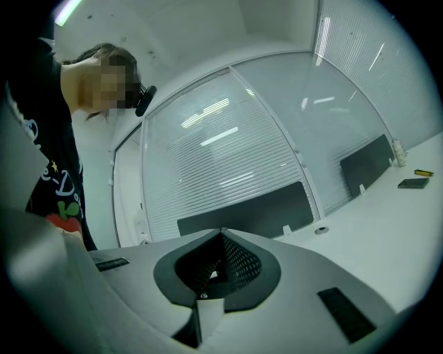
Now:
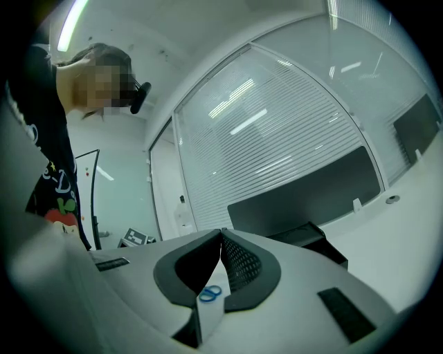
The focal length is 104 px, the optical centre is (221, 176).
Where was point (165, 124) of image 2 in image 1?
[134, 128]
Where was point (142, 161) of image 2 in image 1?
[107, 162]
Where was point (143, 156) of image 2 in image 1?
[108, 157]
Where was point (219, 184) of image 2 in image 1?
[173, 199]
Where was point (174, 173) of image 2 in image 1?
[137, 178]
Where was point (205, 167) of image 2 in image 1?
[163, 181]
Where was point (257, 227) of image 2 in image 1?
hidden
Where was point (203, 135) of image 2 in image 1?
[166, 149]
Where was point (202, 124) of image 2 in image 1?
[167, 139]
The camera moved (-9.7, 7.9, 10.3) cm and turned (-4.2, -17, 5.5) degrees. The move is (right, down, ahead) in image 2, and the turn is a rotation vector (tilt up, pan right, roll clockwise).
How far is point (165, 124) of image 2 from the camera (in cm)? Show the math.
Match in image 1: (134, 128)
Lens distortion: too large to triangulate
Depth: about 132.0 cm
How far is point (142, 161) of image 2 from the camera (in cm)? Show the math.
Match in image 1: (107, 162)
Lens distortion: too large to triangulate
Depth: about 152.0 cm
